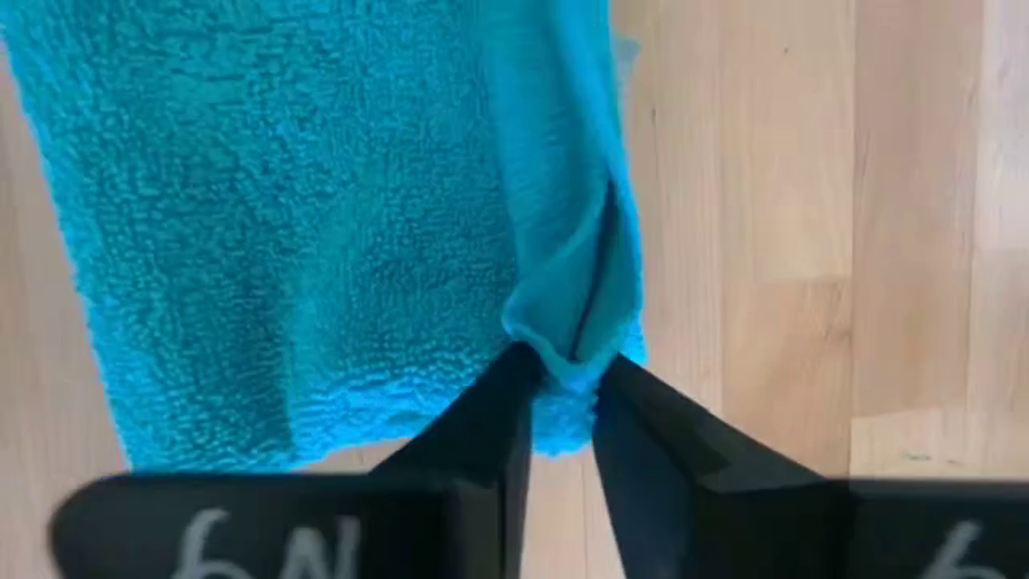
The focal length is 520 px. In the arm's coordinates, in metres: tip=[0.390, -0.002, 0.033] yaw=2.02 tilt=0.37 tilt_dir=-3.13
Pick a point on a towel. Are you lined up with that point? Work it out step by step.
Towel: pixel (338, 174)
Spot straight below the gripper: (562, 379)
Offset right in the image: about -0.049 m
Offset up in the image: about 0.047 m
Image right, in the arm's axes = (cos(yaw), sin(yaw)) = (cos(2.02), sin(2.02)) = (-0.434, 0.901)
Image up, in the arm's axes = (-sin(yaw), cos(yaw)) = (-0.901, -0.434)
Move = offset right * image right + offset up * image up = -0.049 * (-0.434, 0.901) + 0.047 * (-0.901, -0.434) = (-0.021, -0.065) m
New position = tip + move = (0.390, -0.002) + (-0.021, -0.065) = (0.369, -0.067) m
Length of the move = sqrt((-0.021)^2 + (-0.065)^2) = 0.068 m
Lined up (within 0.02 m)? 0.068 >= 0.02, so no
